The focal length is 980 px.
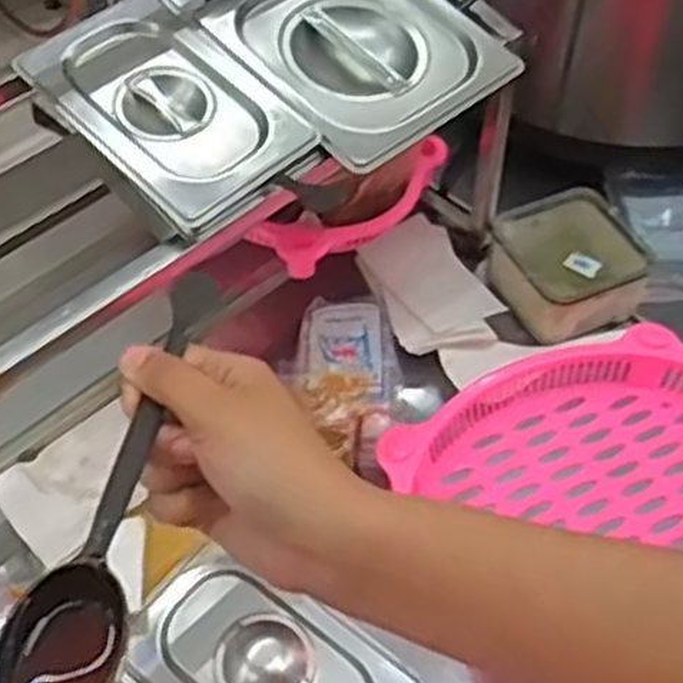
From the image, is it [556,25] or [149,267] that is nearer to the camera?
[149,267]

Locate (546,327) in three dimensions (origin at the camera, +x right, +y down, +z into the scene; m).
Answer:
(0.166, -0.014, 0.812)

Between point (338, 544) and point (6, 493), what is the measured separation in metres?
0.371

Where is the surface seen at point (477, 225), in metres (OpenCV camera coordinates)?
(0.119, -0.104, 0.866)

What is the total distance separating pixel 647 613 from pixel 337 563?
0.387 ft

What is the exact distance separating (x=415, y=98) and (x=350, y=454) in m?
0.257

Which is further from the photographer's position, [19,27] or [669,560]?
[19,27]

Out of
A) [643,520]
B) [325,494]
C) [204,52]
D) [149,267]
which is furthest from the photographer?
[643,520]

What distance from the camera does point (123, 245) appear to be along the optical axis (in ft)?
3.104

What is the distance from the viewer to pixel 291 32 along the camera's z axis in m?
0.686

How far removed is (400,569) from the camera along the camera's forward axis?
1.267ft

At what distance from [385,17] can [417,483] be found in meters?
0.331

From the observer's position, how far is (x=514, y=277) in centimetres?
81.3

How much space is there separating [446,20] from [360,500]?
0.420m

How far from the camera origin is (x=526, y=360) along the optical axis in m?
0.784

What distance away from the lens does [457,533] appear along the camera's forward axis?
1.279 ft

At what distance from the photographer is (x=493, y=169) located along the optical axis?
81.3cm

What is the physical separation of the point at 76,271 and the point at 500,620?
0.655m

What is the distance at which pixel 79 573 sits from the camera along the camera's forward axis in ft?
1.162

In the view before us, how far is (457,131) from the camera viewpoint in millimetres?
898

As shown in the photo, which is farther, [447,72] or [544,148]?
[544,148]

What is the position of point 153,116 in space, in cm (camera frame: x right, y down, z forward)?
(-12.0, -14.5, 61.4)

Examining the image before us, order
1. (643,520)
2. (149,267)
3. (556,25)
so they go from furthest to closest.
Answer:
(556,25) > (643,520) > (149,267)
